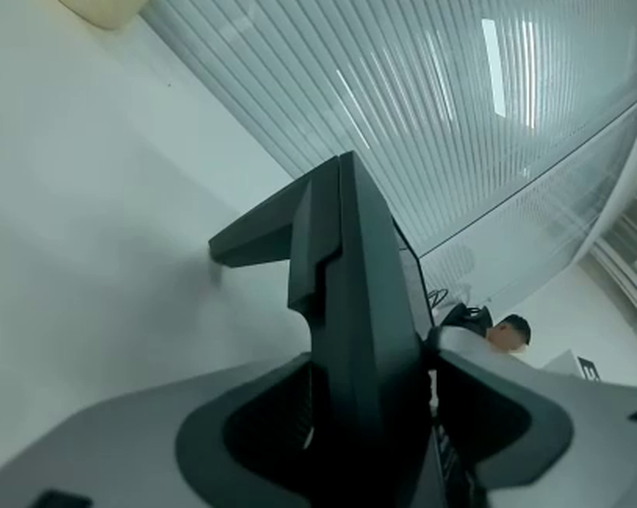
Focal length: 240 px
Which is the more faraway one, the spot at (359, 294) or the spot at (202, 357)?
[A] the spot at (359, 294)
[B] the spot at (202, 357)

[B]

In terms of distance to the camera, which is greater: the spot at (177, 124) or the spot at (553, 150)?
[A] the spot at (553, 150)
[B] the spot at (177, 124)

[A]

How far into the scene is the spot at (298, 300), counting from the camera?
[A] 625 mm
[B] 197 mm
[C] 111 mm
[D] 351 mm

[C]

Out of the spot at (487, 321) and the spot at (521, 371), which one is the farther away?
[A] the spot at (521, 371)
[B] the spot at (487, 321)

[B]

